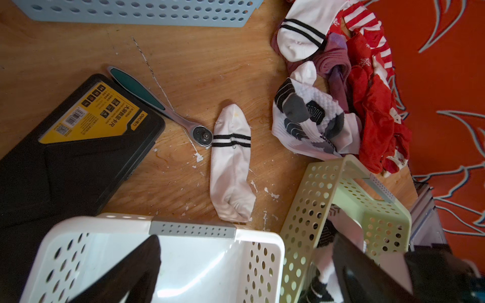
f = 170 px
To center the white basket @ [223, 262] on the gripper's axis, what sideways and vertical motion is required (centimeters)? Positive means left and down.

[+3.2, +16.2]

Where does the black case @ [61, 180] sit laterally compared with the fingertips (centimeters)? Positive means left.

+18.1

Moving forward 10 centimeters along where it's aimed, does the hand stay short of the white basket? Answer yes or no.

no

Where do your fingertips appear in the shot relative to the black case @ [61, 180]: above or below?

below

